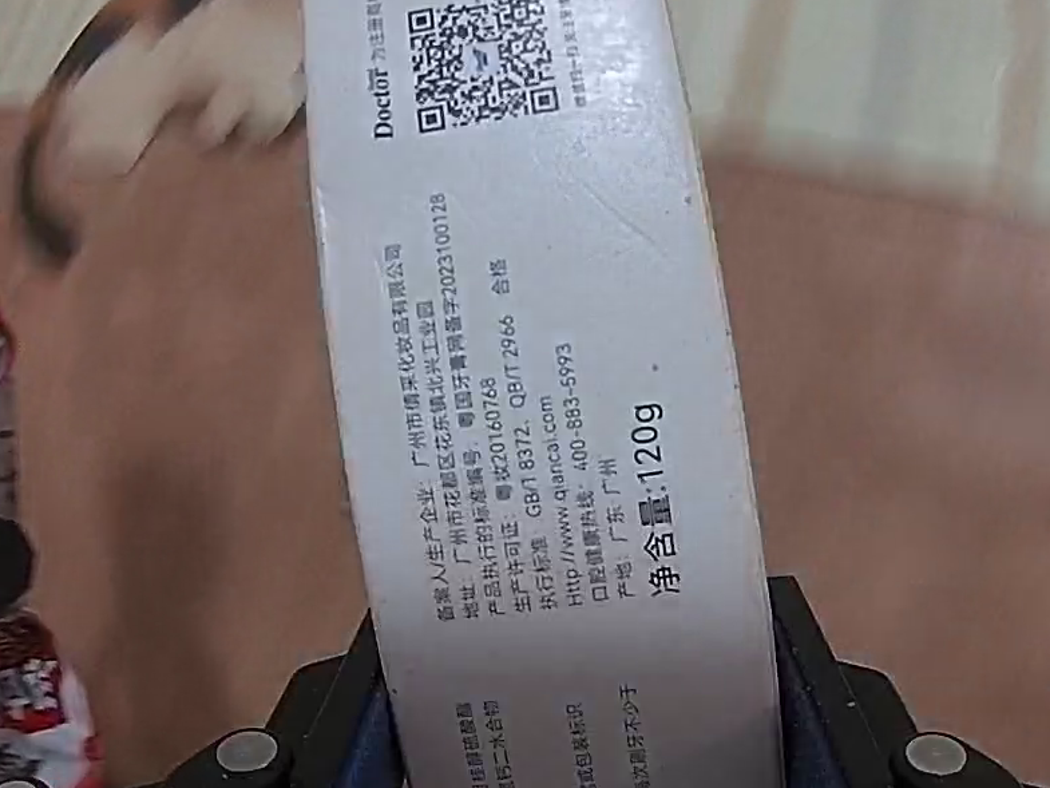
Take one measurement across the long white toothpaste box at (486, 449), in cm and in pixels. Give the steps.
Physical size ≈ 4.5 cm
Edges: (346, 470), (744, 411)
Size in the image = √((744 − 346)² + (470 − 411)²) = 402 px
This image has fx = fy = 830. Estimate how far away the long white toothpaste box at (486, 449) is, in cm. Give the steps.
Depth = focal length × physical size / size in the image = 830 × 4.5 / 402 = 9.3 cm
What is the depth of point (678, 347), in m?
0.091
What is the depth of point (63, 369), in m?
0.340
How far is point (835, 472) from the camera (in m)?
0.220
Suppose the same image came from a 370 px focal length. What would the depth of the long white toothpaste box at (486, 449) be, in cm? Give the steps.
Depth = focal length × physical size / size in the image = 370 × 4.5 / 402 = 4.1 cm
